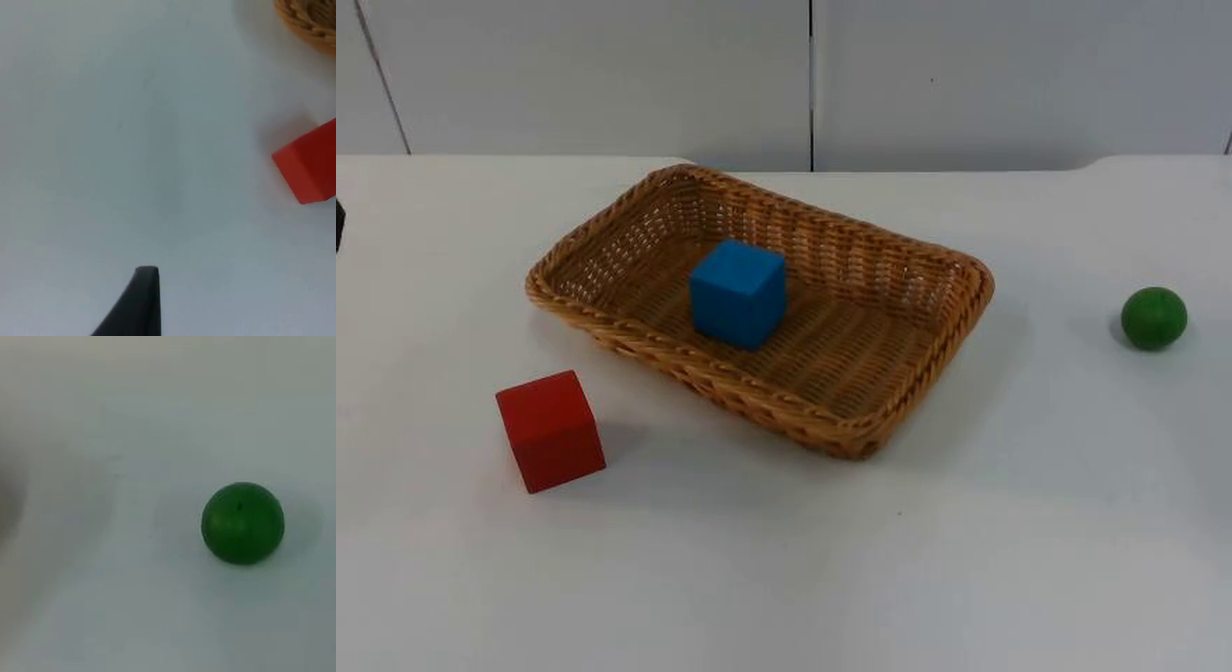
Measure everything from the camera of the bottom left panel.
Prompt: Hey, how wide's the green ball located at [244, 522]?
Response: 4.4 centimetres

